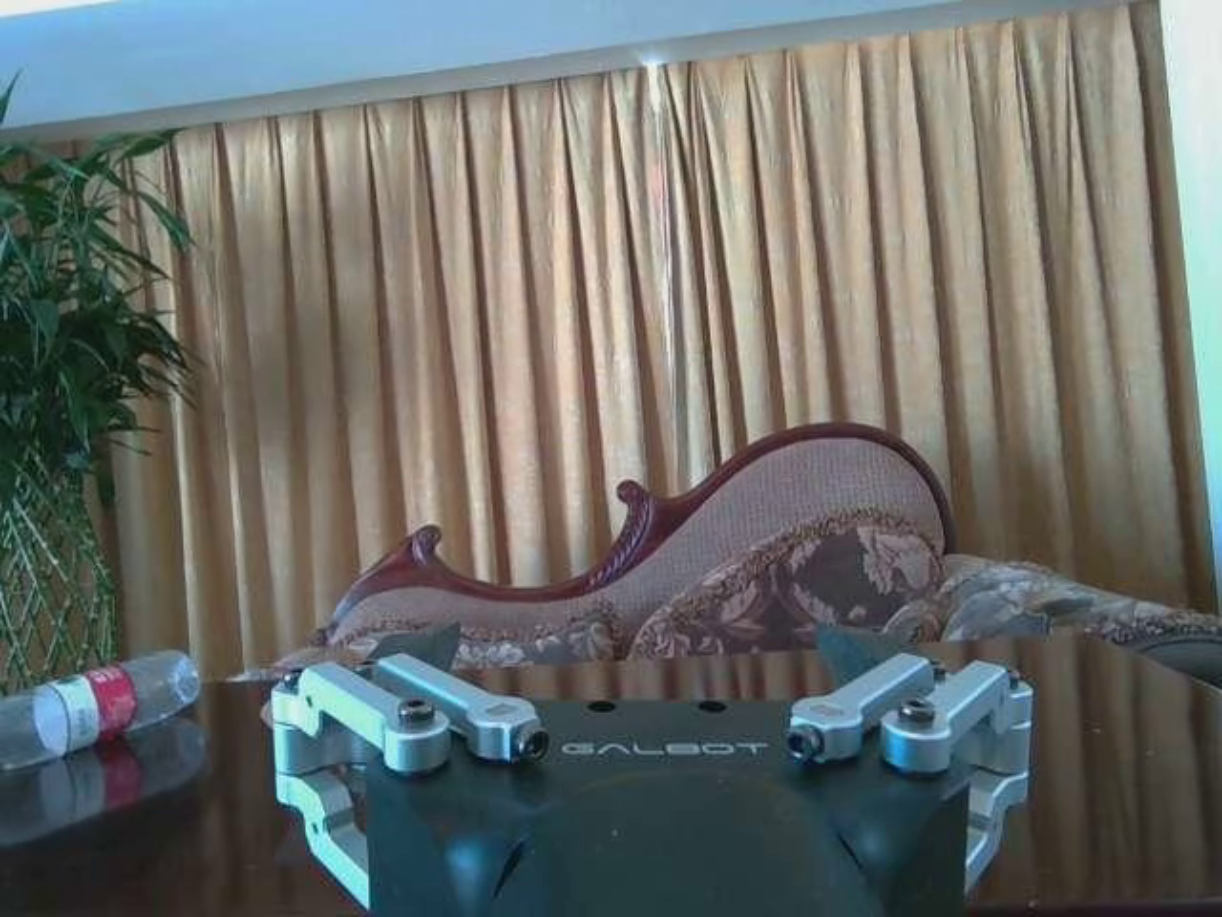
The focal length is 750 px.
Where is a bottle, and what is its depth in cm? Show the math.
Location: (96, 705)
Edge pixels: (84, 673), (104, 739)
Size in pixels = √((104 - 84)² + (739 - 673)²) = 69 px
True size ≈ 6.1 cm
Distance = focal length · true size / size in pixels = 750 · 6.1 / 69 = 66.3 cm
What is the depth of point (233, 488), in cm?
264.1
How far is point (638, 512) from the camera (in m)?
2.007
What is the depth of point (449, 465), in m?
2.594
